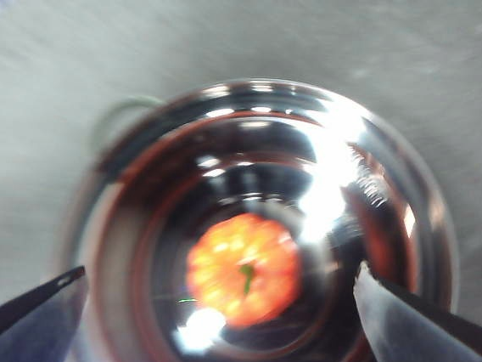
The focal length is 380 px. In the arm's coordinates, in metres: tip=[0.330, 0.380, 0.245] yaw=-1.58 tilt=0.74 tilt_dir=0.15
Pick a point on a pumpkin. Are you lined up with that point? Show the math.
Pumpkin: pixel (243, 270)
Spot straight below the gripper: (248, 309)
Gap right in the picture ≈ -0.002 m
Gap up in the picture ≈ 0.023 m
Picture right, in the arm's axes = (cos(yaw), sin(yaw)) = (cos(-1.58), sin(-1.58)) = (-0.009, -1.000)
Picture up, in the arm's axes = (-sin(yaw), cos(yaw)) = (1.000, -0.009)
Move = gap right × picture right + gap up × picture up = -0.002 × (-0.009, -1.000) + 0.023 × (1.000, -0.009) = (0.023, 0.002) m
New position = tip + move = (0.330, 0.380) + (0.023, 0.002) = (0.353, 0.382) m
Distance to move = √(0.023² + 0.002²) = 0.023 m
Lined up (within 0.02 m)? 0.023 ≥ 0.02, so no
